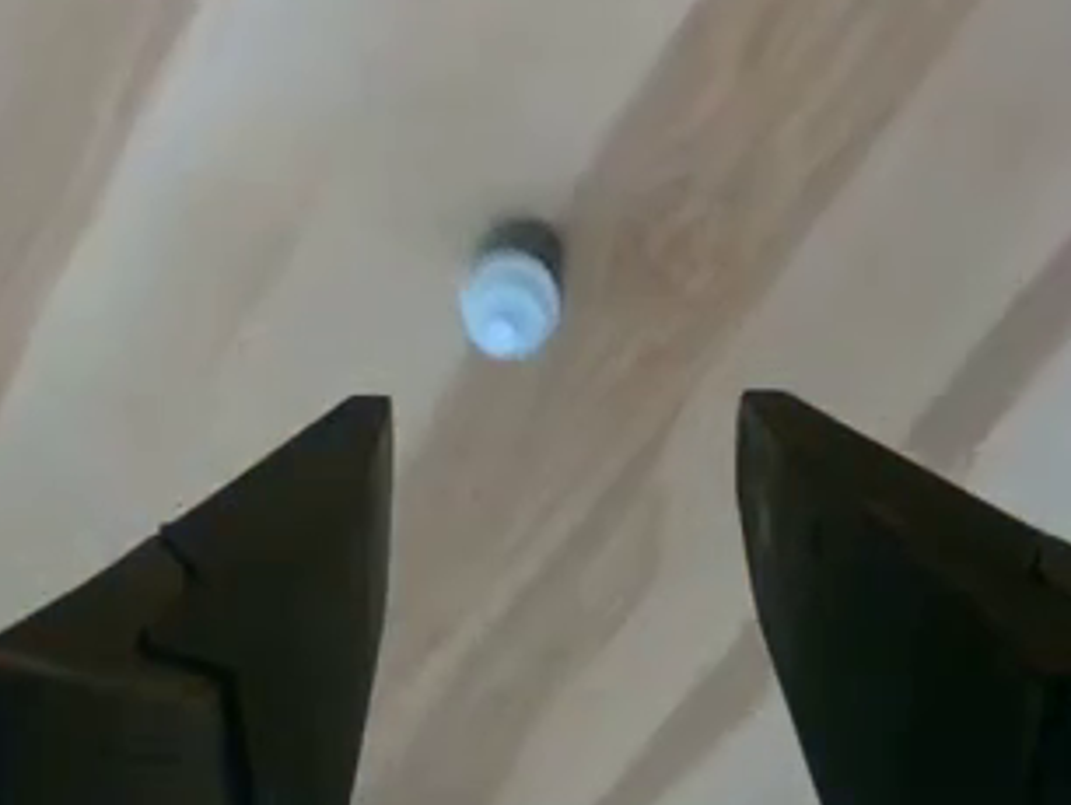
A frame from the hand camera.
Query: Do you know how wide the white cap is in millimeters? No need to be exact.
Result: 18mm
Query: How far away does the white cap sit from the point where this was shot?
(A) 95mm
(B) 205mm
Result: B
